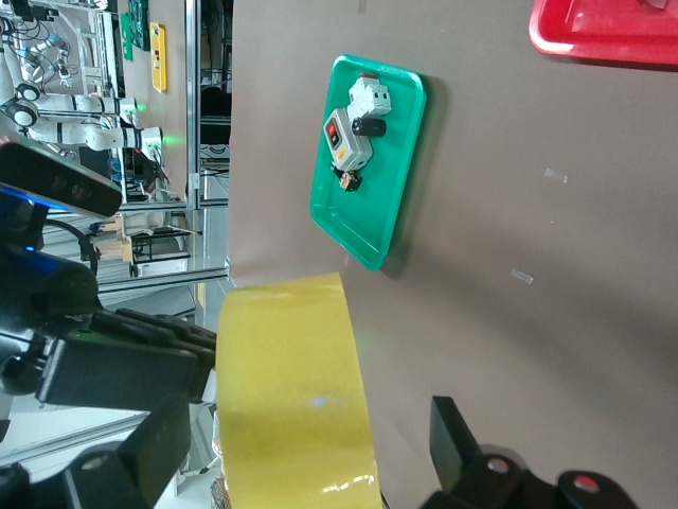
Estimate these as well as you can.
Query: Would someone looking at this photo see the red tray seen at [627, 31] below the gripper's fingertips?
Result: no
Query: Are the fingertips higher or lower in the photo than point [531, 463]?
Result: higher
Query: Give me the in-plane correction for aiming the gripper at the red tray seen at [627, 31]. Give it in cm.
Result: right by 28.2 centimetres / up by 24.4 centimetres
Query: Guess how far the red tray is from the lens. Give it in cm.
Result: 38.3 centimetres
